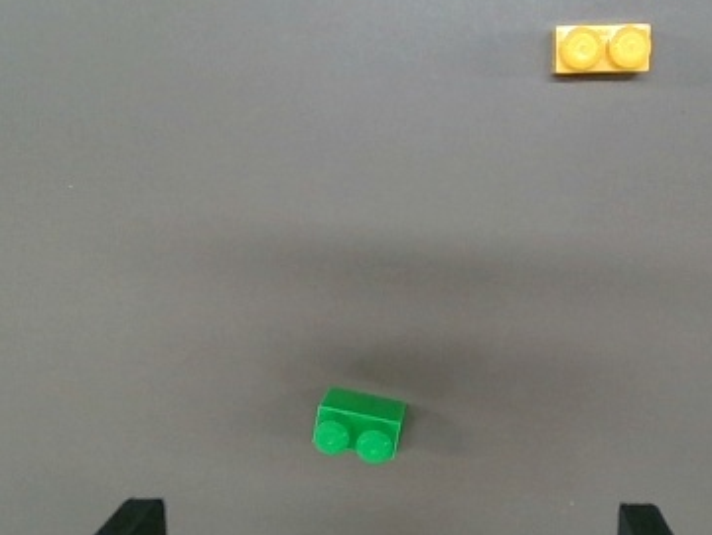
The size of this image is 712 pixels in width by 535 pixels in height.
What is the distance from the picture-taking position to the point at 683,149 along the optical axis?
524mm

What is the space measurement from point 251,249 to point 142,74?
15.0 centimetres

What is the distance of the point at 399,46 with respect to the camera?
21.24 inches

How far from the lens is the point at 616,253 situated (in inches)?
21.64

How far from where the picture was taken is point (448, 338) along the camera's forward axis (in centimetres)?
58.6

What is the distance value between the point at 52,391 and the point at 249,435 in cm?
16.2

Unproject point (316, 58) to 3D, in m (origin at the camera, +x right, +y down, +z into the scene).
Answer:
(-0.028, -0.151, 0.551)

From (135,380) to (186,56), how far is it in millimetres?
257

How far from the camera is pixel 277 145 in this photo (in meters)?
0.57

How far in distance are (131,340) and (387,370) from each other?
0.20m

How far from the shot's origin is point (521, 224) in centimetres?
55.6

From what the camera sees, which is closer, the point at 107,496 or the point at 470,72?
the point at 470,72

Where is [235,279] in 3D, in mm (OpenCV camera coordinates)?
(-90, 8, 600)

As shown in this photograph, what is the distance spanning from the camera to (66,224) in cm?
61.0

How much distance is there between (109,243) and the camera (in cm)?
60.9

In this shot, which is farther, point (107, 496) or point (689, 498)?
point (107, 496)

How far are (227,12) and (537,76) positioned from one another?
22.6 cm

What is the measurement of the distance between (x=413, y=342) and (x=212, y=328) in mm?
157

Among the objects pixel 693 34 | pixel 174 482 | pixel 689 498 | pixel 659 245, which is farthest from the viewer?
pixel 174 482

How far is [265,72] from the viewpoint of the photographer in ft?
1.83

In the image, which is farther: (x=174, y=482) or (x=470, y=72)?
(x=174, y=482)

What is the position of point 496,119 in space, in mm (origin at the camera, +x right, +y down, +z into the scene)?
(101, -107, 541)

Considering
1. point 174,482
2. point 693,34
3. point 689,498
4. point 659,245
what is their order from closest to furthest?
point 693,34 → point 659,245 → point 689,498 → point 174,482
